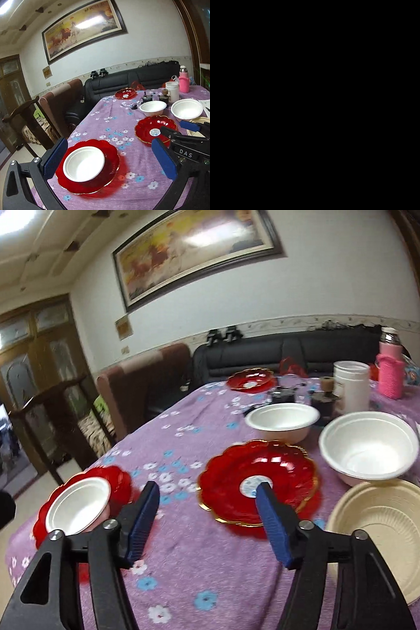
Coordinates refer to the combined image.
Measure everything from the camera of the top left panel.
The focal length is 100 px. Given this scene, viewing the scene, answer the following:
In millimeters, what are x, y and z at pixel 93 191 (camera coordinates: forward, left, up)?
(164, 30, -199)

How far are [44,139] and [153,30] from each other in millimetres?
2202

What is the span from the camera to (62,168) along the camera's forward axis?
250 mm

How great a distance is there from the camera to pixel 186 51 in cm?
120.1

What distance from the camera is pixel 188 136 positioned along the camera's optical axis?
0.340 feet

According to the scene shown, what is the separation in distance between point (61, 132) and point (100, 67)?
1.359m

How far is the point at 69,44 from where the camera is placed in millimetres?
1739

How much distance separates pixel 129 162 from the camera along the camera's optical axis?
0.256 m

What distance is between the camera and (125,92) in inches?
31.50

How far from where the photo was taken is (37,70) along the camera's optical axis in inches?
88.24

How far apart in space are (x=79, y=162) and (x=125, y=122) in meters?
0.272

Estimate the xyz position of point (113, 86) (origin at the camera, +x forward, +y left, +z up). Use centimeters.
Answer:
(162.8, -15.0, 29.9)

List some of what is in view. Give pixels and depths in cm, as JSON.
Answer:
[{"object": "white bowl", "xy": [84, 163], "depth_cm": 28.6}, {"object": "red scalloped plate", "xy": [110, 174], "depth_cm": 22.7}, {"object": "purple floral tablecloth", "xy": [104, 116], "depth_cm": 56.3}]

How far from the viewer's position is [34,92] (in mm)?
2640

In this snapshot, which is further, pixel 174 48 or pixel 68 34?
pixel 68 34

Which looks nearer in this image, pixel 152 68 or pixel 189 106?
pixel 189 106

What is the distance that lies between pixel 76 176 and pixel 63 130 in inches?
51.69

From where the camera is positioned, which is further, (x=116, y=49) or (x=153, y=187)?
(x=116, y=49)
